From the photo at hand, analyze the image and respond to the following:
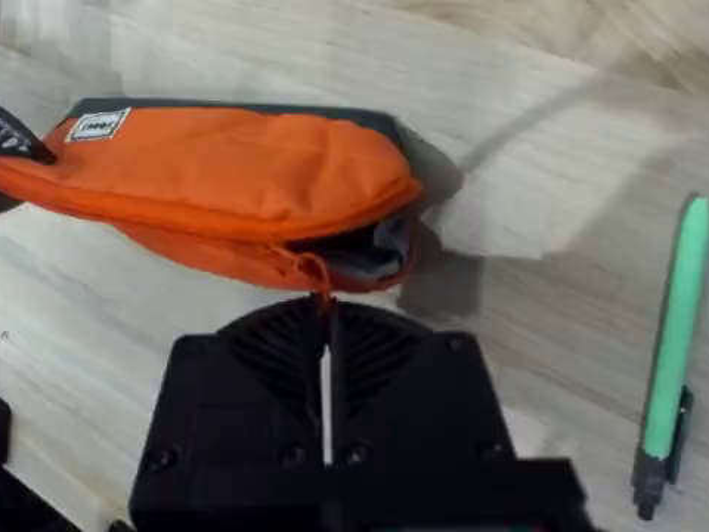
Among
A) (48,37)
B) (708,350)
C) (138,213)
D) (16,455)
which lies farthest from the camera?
(16,455)

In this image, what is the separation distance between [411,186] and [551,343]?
10.7 centimetres

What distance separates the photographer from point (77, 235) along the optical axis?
1.215ft

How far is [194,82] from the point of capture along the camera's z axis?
11.99 inches

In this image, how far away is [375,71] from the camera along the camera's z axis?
263mm

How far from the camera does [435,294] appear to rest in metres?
0.28

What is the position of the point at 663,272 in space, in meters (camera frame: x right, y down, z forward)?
(0.131, 0.003, 0.238)

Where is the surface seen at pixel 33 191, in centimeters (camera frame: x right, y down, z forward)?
(-14.5, -3.4, 23.5)

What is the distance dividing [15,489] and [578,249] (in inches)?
19.84

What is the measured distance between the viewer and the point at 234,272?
0.24 m

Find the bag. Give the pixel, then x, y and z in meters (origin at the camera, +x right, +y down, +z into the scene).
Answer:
[213, 178], at (-0.057, -0.036, 0.215)

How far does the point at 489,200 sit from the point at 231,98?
5.97 inches

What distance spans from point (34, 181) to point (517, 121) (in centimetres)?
21.8

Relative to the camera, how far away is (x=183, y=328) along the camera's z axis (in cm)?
35.1

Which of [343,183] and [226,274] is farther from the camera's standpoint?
[226,274]

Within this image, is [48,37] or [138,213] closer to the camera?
[138,213]

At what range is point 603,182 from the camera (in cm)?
23.8

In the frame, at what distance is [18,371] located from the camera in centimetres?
43.2
